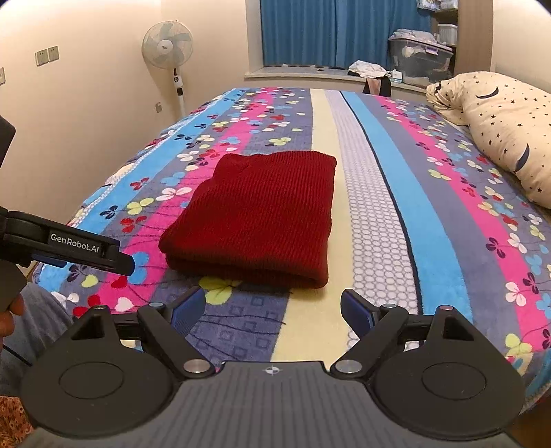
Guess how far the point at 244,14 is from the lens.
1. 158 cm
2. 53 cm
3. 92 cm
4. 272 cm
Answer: 1
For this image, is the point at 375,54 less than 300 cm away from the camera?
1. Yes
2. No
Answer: 1
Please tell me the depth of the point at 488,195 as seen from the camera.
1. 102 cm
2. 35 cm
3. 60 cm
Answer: 3
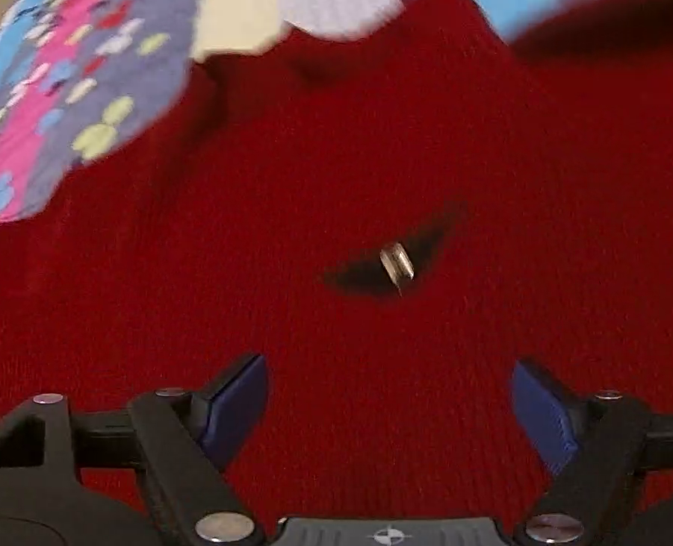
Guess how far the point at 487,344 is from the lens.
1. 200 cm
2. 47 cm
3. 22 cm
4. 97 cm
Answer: 3
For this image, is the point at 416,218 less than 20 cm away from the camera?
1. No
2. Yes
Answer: 1
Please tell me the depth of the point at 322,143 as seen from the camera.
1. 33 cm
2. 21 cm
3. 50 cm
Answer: 1
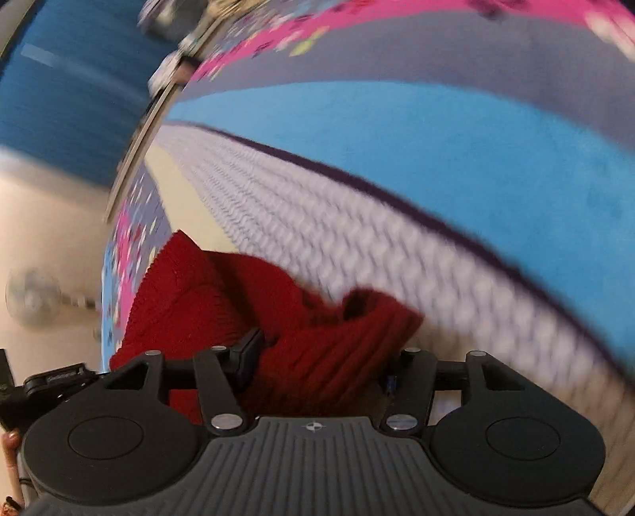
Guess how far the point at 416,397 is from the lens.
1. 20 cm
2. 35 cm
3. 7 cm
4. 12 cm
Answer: 3
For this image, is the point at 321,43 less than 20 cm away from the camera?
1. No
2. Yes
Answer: 1
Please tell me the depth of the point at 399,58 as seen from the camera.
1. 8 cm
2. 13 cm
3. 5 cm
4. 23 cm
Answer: 4
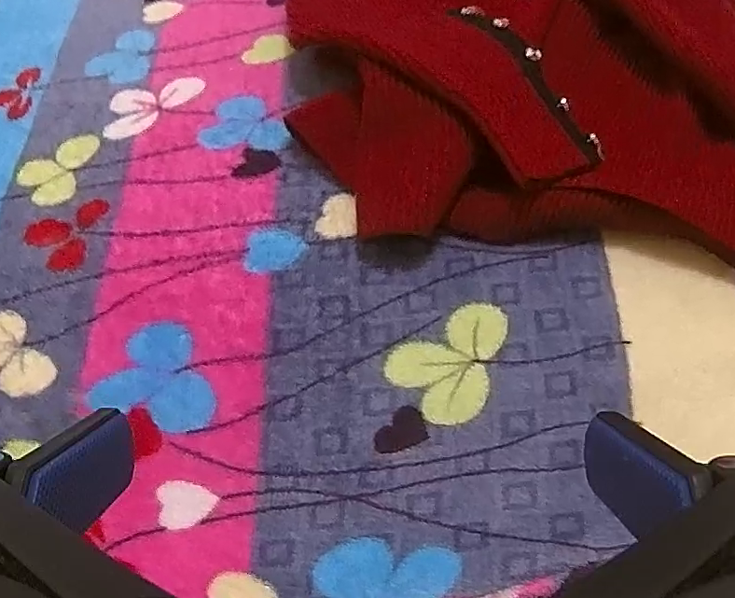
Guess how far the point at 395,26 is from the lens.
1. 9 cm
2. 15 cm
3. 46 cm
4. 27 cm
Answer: 3
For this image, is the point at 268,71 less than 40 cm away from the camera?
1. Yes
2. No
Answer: 2
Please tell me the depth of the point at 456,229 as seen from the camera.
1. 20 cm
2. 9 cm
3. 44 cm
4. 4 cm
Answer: 3
